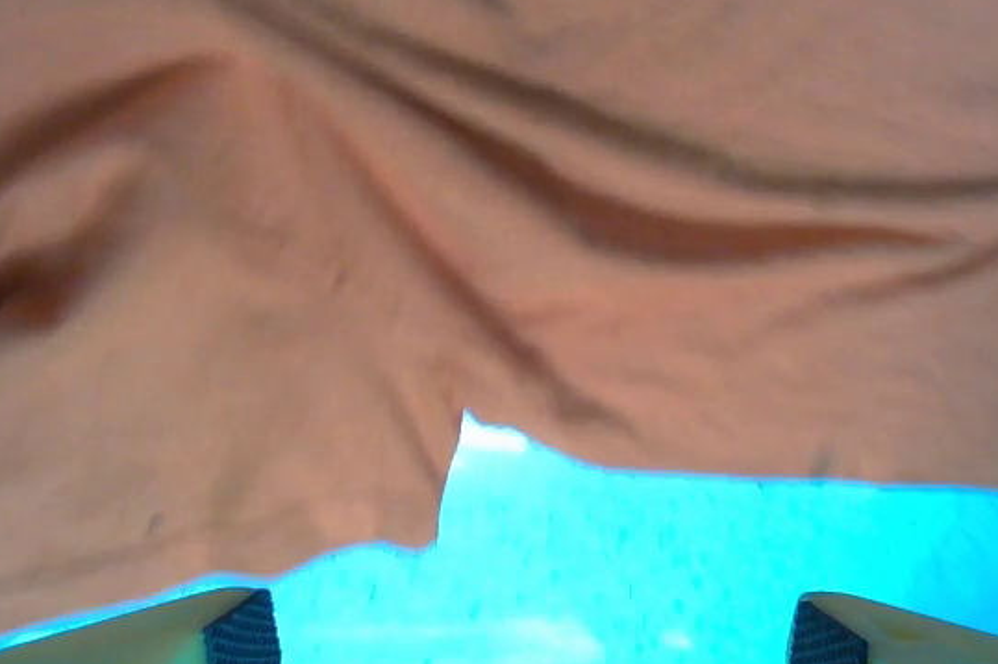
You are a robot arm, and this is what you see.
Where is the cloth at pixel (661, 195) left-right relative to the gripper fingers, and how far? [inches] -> Right by 1.7 inches.
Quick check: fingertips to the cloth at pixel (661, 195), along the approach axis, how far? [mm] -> 170 millimeters.
